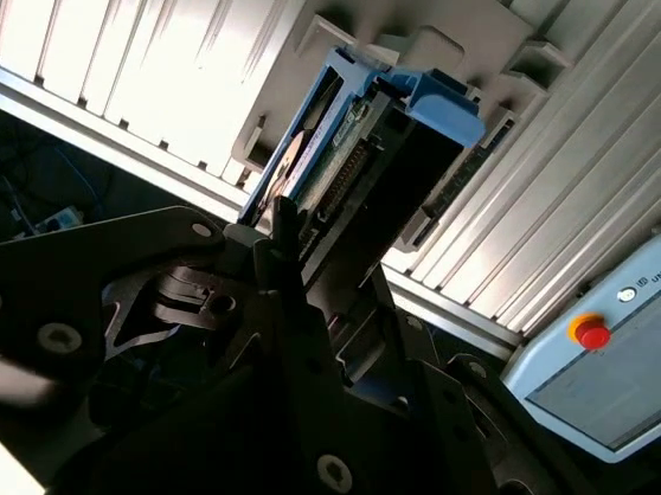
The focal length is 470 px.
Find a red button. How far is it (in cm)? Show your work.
Pixel: (591, 333)
Edge pixels: (584, 322), (602, 347)
Size in pixels = √((602 − 584)² + (347 − 322)²) = 31 px
Real size ≈ 3.0 cm
Distance = focal length × real size / size in pixels = 470 × 3.0 / 31 = 45.5 cm
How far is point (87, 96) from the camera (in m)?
0.418
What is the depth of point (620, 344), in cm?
49.5
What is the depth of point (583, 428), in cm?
55.8
